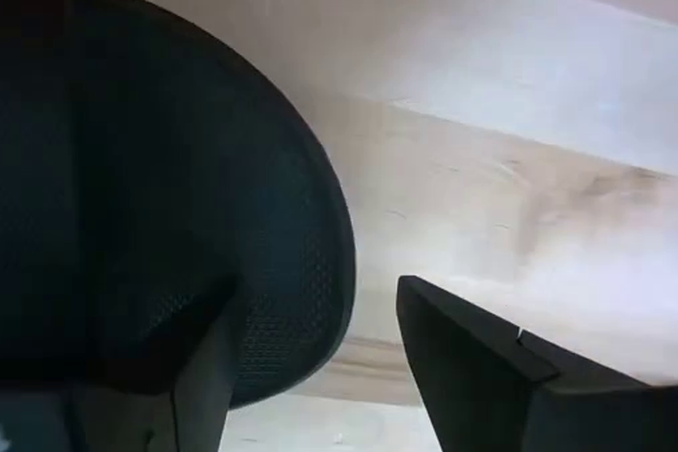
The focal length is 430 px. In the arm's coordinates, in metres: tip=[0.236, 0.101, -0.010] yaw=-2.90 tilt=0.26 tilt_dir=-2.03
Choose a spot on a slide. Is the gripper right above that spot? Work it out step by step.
Slide: pixel (51, 174)
Where the gripper would land: (322, 291)
Gap right in the picture: about -0.059 m
Gap up in the picture: about 0.030 m
Picture right, in the arm's axes = (cos(yaw), sin(yaw)) = (cos(-2.90), sin(-2.90)) = (-0.971, -0.239)
Picture up, in the arm's axes = (-sin(yaw), cos(yaw)) = (0.239, -0.971)
Move = gap right * picture right + gap up * picture up = -0.059 * (-0.971, -0.239) + 0.030 * (0.239, -0.971) = (0.064, -0.015) m
Goal = tip + move = (0.236, 0.101) + (0.064, -0.015) = (0.300, 0.086) m
Length of the move = sqrt(0.064^2 + (-0.015)^2) = 0.066 m
Lined up (within 0.02 m)? 0.066 >= 0.02, so no
